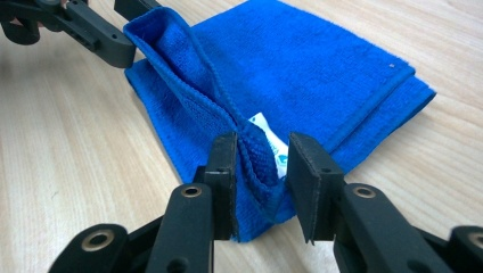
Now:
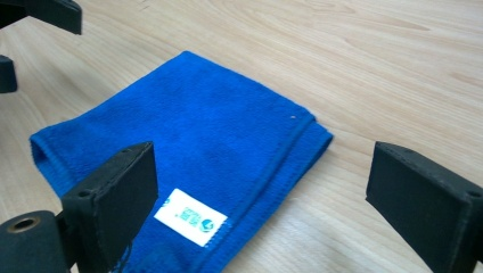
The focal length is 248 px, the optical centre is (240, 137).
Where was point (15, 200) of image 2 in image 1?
[85, 116]
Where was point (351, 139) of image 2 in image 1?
[450, 104]
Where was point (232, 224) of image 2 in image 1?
hidden
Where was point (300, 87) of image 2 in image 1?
[388, 45]
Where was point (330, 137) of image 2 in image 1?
[433, 93]
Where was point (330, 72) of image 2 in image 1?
[427, 34]
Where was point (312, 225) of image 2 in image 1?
[399, 184]
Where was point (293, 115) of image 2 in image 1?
[391, 63]
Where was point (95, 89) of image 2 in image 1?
hidden
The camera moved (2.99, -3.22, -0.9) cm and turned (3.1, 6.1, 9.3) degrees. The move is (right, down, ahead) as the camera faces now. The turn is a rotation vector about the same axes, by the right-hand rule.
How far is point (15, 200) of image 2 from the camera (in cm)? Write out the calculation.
Match in image 1: (85, 116)
Lens distortion: small
Corrected for the turn = (85, 116) rotated by (-3.1, -6.1, -9.3) degrees = (45, 158)
Shift in y = 158 - 200 = -42 px
Pixels from centre = 158 - 137 = 21 px
Depth = (focal length · move down - pixels from centre · move ahead) / shift = (248 · (-3.22) - 21 · (-0.9)) / (-42) = (-798.56 - (-18.9)) / (-42) = -779.66 / (-42) = 18.6 cm
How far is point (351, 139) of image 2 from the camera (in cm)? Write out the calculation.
Match in image 1: (450, 104)
Lens distortion: small
Corrected for the turn = (450, 104) rotated by (-3.1, -6.1, -9.3) degrees = (401, 91)
Shift in x = 401 - 351 = 50 px
Pixels from centre = 401 - 240 = 161 px
Depth = (focal length · move right - pixels from centre · move ahead) / shift = (248 · 2.99 - 161 · (-0.9)) / 50 = (741.52 - (-144.9)) / 50 = 886.42 / 50 = 17.7 cm
